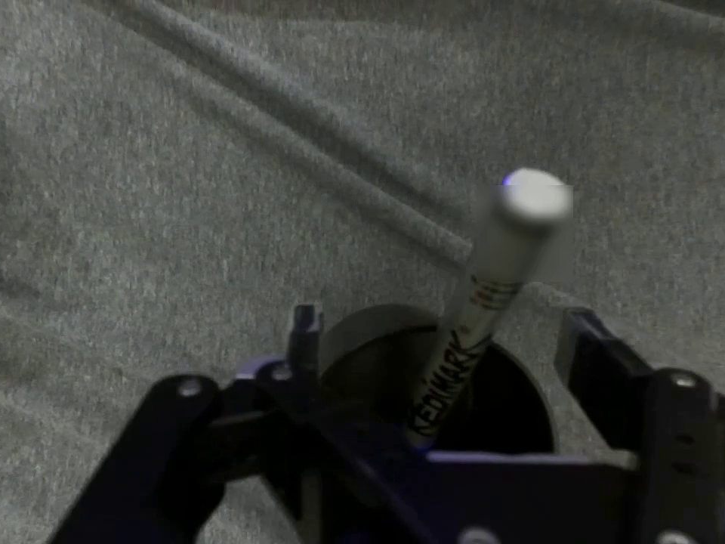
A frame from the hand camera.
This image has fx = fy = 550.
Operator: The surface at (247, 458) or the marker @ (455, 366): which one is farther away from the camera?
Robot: marker @ (455, 366)
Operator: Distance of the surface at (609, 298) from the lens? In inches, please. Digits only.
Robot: 11.7
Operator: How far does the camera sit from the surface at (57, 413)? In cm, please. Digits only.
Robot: 28.0
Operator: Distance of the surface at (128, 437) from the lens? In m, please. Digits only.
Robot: 0.096
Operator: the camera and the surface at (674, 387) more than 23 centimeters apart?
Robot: No.
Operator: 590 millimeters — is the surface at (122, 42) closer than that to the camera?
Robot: Yes.
